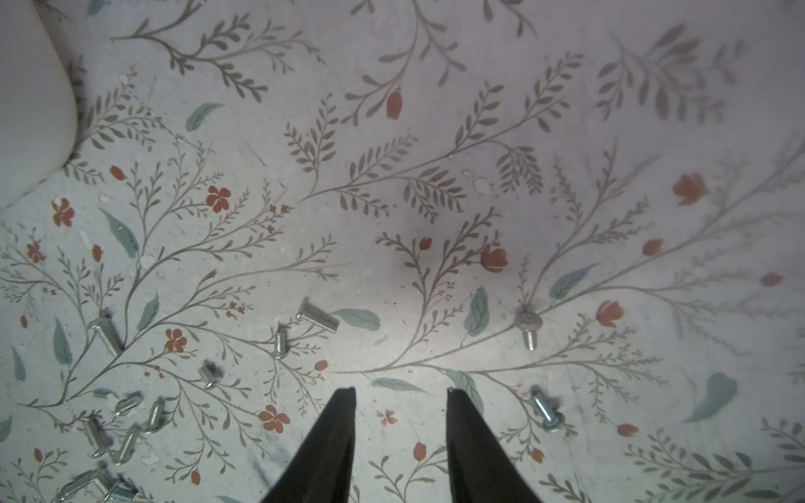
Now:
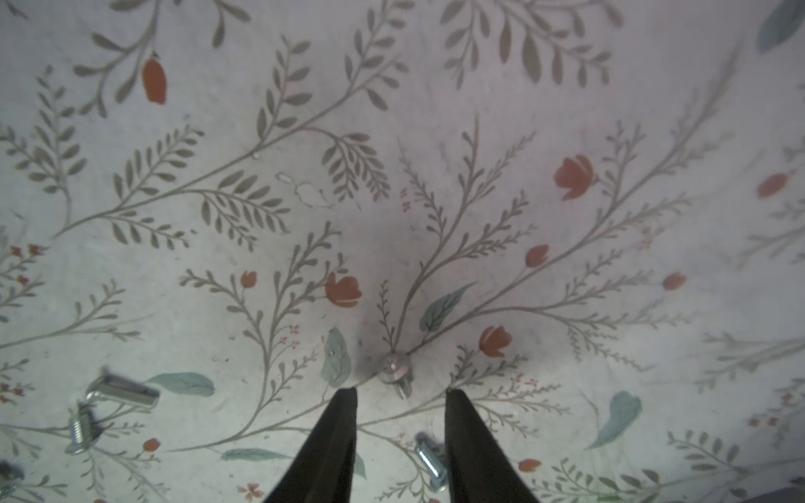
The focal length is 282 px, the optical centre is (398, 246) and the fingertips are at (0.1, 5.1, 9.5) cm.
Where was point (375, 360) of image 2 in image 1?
[509, 317]
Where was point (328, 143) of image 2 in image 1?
[504, 151]
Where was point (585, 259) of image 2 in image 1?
[693, 254]
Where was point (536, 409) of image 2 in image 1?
[638, 378]
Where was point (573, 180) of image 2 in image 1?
[688, 191]
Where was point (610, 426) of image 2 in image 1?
[706, 404]
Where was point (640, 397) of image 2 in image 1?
[736, 380]
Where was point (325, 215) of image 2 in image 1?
[491, 201]
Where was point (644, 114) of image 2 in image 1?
[749, 146]
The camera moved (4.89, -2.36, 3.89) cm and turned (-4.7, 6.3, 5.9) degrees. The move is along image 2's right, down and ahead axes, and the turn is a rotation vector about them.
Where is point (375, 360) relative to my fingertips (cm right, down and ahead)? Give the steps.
In image 1: (509, 317)
Lens distortion: small
With the camera's turn undone = (509, 317) rotated by (4.7, -6.3, -5.9) degrees = (478, 281)
Shift in x = 478 - 375 = 103 px
Pixels from centre = 478 - 398 = 80 px
Depth = (focal length · move right - pixels from centre · move ahead) / shift = (282 · 4.89 - 80 · 3.89) / 103 = (1378.98 - 311.2) / 103 = 1067.78 / 103 = 10.4 cm
Right of the camera ≈ -0.9 cm
Down from the camera ≈ 3.9 cm
From the fingertips = (right, down, depth) - fingertips = (-0.9, 3.9, 10.4) - (0.1, 5.1, 9.5) = (-1.0, -1.2, 0.9) cm
Between the fingers? maybe
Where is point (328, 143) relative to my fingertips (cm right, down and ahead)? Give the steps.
In image 1: (504, 151)
Lens distortion: small
With the camera's turn undone = (504, 151) rotated by (4.7, -6.3, -5.9) degrees = (461, 119)
Shift in x = 461 - 328 = 133 px
Pixels from centre = 461 - 398 = 63 px
Depth = (focal length · move right - pixels from centre · move ahead) / shift = (282 · 4.89 - 63 · 3.89) / 133 = (1378.98 - 245.07) / 133 = 1133.91 / 133 = 8.5 cm
Right of the camera ≈ -2.1 cm
Down from the camera ≈ -2.9 cm
From the fingertips = (right, down, depth) - fingertips = (-2.1, -2.9, 8.5) - (0.1, 5.1, 9.5) = (-2.2, -8.0, -1.0) cm
Between the fingers? no
